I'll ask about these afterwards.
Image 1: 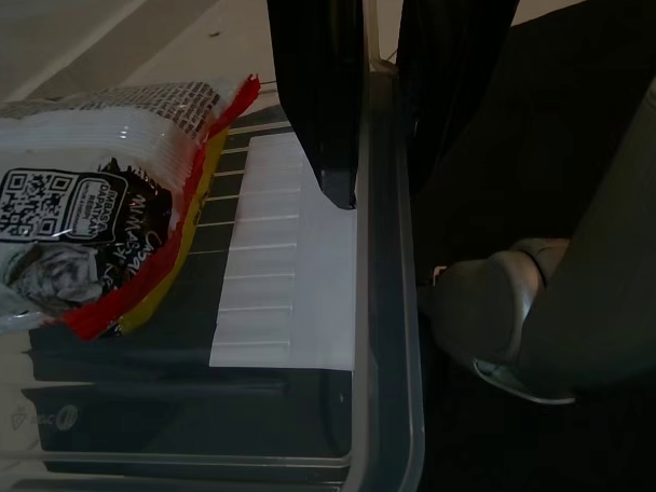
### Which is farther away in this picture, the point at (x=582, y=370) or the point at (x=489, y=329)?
the point at (x=489, y=329)

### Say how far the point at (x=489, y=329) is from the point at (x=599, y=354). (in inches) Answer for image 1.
approximately 3.3 in

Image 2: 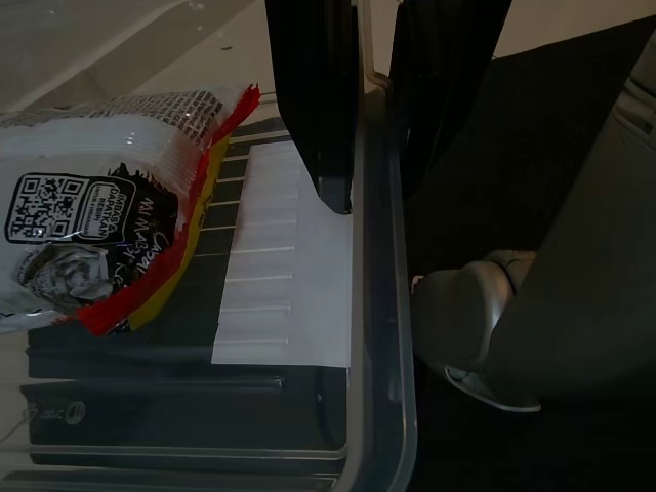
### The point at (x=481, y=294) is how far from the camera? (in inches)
approximately 10.9 in

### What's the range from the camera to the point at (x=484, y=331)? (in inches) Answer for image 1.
approximately 12.5 in

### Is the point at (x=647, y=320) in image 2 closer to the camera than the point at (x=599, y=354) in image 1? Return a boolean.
true

